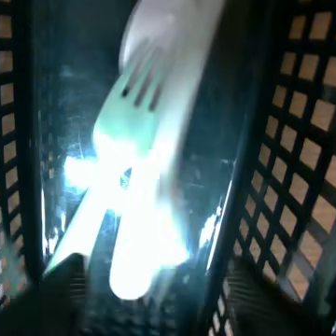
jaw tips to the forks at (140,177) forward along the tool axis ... 41 millimetres.
